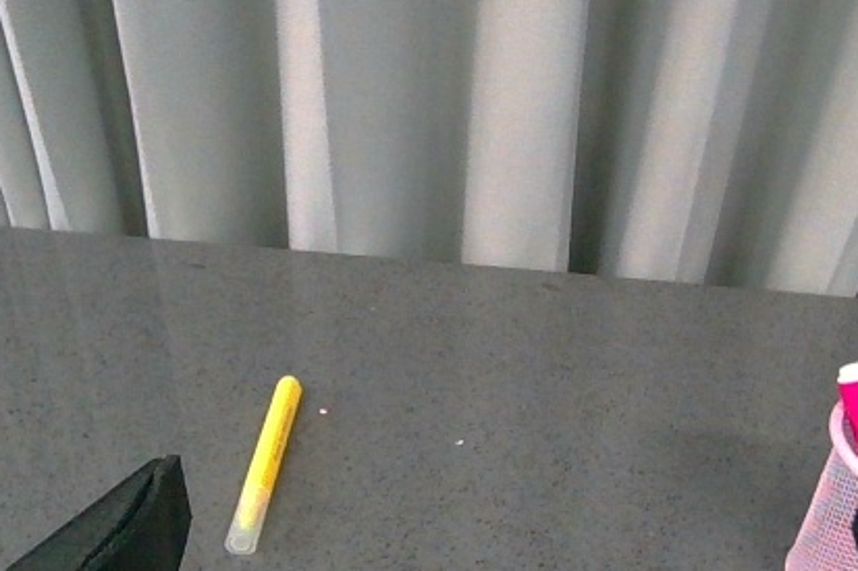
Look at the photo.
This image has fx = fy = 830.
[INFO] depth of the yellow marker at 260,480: 17.4 inches.
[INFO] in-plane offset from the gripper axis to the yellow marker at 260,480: 4.1 inches left, 8.9 inches down.
